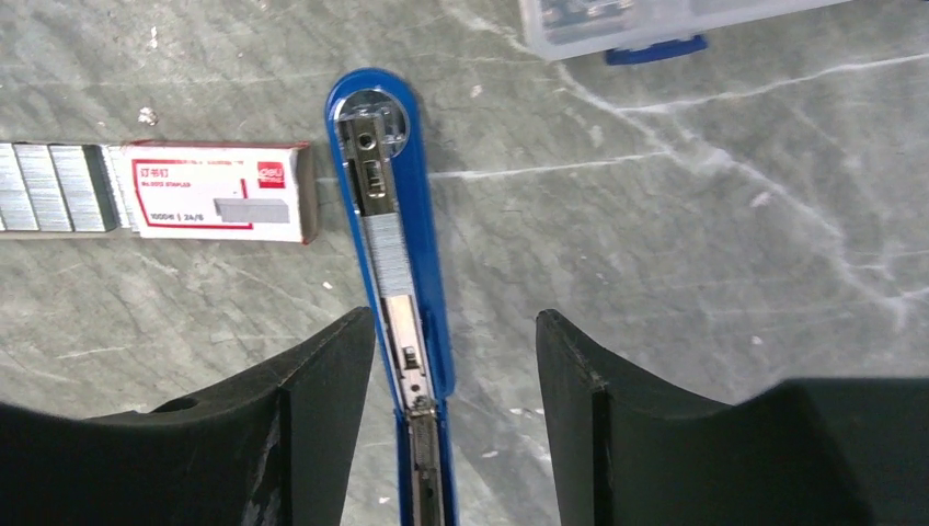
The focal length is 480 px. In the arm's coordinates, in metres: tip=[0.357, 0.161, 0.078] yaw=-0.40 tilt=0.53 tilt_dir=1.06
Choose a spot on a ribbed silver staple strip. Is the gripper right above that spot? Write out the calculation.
Ribbed silver staple strip: at (381, 225)
Going straight down, the gripper lands at: (451, 249)
Offset right in the image: about -0.027 m
Offset up in the image: about 0.019 m
Image right, in the arm's axes = (cos(yaw), sin(yaw)) = (cos(-0.40), sin(-0.40)) = (0.921, -0.389)
Image up, in the arm's axes = (-sin(yaw), cos(yaw)) = (0.389, 0.921)
Move = offset right * image right + offset up * image up = -0.027 * (0.921, -0.389) + 0.019 * (0.389, 0.921) = (-0.017, 0.028) m
Target = tip + move = (0.357, 0.161) + (-0.017, 0.028) = (0.340, 0.189) m
Distance to move = sqrt((-0.017)^2 + 0.028^2) = 0.033 m
Lined up (within 0.02 m)? 0.033 >= 0.02, so no
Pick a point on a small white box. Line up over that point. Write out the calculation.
Small white box: at (217, 191)
Going straight down, the gripper lands at: (451, 249)
Offset right in the image: about -0.089 m
Offset up in the image: about 0.033 m
Image right, in the arm's axes = (cos(yaw), sin(yaw)) = (cos(-0.40), sin(-0.40)) = (0.921, -0.389)
Image up, in the arm's axes = (-sin(yaw), cos(yaw)) = (0.389, 0.921)
Move = offset right * image right + offset up * image up = -0.089 * (0.921, -0.389) + 0.033 * (0.389, 0.921) = (-0.069, 0.065) m
Target = tip + move = (0.357, 0.161) + (-0.069, 0.065) = (0.288, 0.226) m
Distance to move = sqrt((-0.069)^2 + 0.065^2) = 0.095 m
Lined up to begin with (within 0.02 m)? 0.095 >= 0.02, so no
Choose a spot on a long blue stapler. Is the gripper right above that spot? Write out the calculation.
Long blue stapler: at (373, 114)
Going straight down, the gripper lands at: (451, 249)
Offset right in the image: about -0.028 m
Offset up in the image: about 0.060 m
Image right, in the arm's axes = (cos(yaw), sin(yaw)) = (cos(-0.40), sin(-0.40)) = (0.921, -0.389)
Image up, in the arm's axes = (-sin(yaw), cos(yaw)) = (0.389, 0.921)
Move = offset right * image right + offset up * image up = -0.028 * (0.921, -0.389) + 0.060 * (0.389, 0.921) = (-0.002, 0.066) m
Target = tip + move = (0.357, 0.161) + (-0.002, 0.066) = (0.355, 0.227) m
Distance to move = sqrt((-0.002)^2 + 0.066^2) = 0.066 m
Lined up (within 0.02 m)? 0.066 >= 0.02, so no
